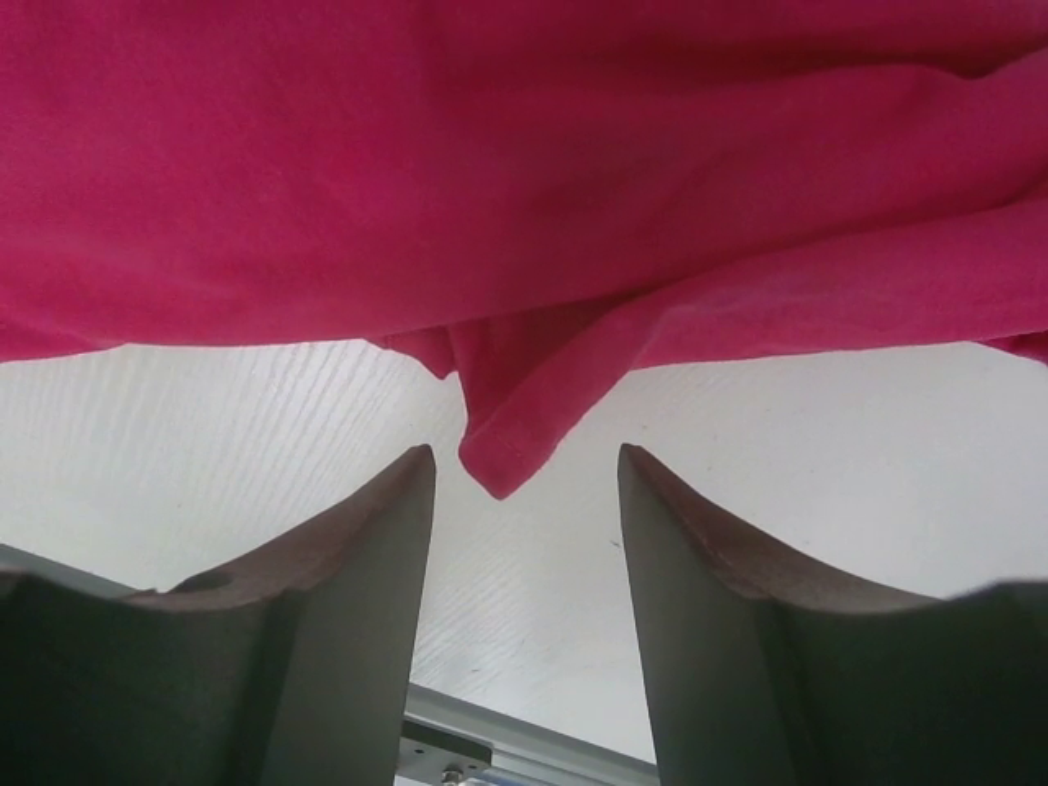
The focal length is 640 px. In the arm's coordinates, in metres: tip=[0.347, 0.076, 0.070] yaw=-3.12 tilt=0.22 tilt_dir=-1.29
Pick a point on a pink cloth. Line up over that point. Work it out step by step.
Pink cloth: pixel (562, 195)
Going straight down, the gripper lands at: (524, 435)
Gap right in the image: about 0.008 m
Gap up in the image: about 0.055 m
Image right, in the arm's axes = (cos(yaw), sin(yaw)) = (cos(-3.12), sin(-3.12)) = (-1.000, -0.022)
Image up, in the arm's axes = (-sin(yaw), cos(yaw)) = (0.022, -1.000)
Move = gap right * image right + gap up * image up = 0.008 * (-1.000, -0.022) + 0.055 * (0.022, -1.000) = (-0.007, -0.055) m
Target = tip + move = (0.347, 0.076) + (-0.007, -0.055) = (0.340, 0.021) m
Length of the move = sqrt((-0.007)^2 + (-0.055)^2) = 0.055 m
Lined up before the move (within 0.02 m)? 0.055 >= 0.02, so no
